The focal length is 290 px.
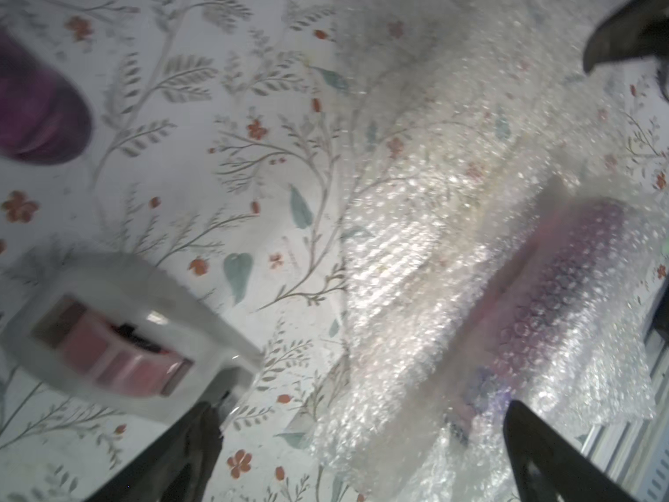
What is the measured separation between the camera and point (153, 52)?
200mm

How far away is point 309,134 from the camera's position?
219mm

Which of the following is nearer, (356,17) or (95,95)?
(95,95)

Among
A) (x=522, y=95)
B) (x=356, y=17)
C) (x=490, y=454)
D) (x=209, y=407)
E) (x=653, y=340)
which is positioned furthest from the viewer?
(x=653, y=340)

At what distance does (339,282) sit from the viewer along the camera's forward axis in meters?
0.224

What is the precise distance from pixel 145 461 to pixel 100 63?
221mm

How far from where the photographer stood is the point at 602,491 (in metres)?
0.057

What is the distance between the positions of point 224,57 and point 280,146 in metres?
0.066

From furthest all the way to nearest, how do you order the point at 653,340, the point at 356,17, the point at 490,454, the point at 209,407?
1. the point at 653,340
2. the point at 356,17
3. the point at 490,454
4. the point at 209,407

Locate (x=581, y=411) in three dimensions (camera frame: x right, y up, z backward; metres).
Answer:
(0.241, -0.147, -0.269)

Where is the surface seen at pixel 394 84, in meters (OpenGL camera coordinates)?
(0.049, 0.125, -0.232)

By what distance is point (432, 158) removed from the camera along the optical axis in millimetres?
239

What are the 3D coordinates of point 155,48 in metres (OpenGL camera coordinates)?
(-0.115, 0.123, -0.200)

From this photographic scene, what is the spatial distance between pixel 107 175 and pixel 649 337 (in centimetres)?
50.4

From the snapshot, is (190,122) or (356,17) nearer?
(190,122)

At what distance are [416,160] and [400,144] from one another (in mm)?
18

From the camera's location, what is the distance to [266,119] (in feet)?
0.700

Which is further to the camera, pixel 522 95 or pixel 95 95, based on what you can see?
pixel 522 95

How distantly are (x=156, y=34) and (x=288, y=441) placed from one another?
0.895 ft

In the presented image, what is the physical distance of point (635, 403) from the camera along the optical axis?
0.879ft

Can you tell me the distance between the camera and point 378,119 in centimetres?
22.9

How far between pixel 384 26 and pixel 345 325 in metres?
0.222

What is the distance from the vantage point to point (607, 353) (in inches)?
10.53
